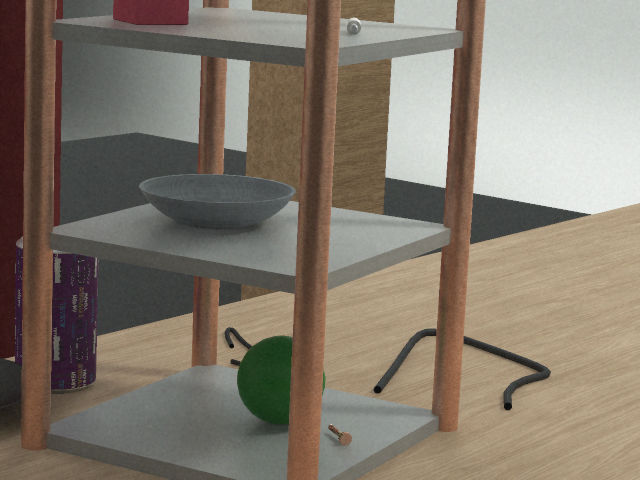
the bowl seen at (217, 193) depth value:
1.33 meters
camera-to-spot at (511, 461) distance:
1.27 meters
camera-to-spot at (232, 360) distance:
1.49 meters
